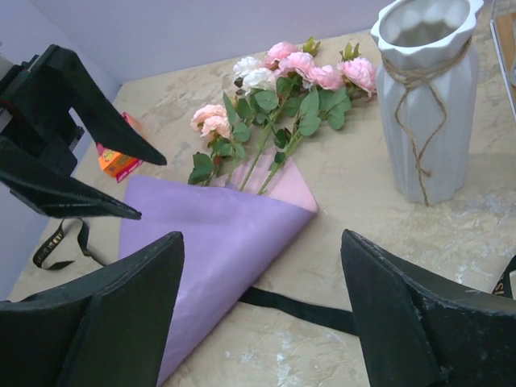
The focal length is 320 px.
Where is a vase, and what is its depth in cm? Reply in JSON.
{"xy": [427, 74], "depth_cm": 23.3}
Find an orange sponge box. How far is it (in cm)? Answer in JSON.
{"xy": [117, 164], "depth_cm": 69.8}
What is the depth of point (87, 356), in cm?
6.8
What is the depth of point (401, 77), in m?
0.244
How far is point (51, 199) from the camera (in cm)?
26.0
